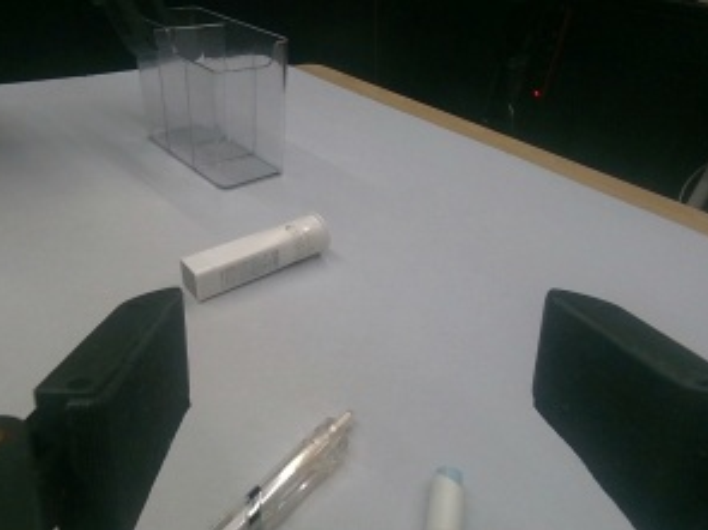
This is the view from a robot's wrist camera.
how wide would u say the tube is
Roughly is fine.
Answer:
Around 25 mm.
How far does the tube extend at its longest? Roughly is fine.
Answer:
Around 92 mm.
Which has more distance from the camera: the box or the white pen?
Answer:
The box.
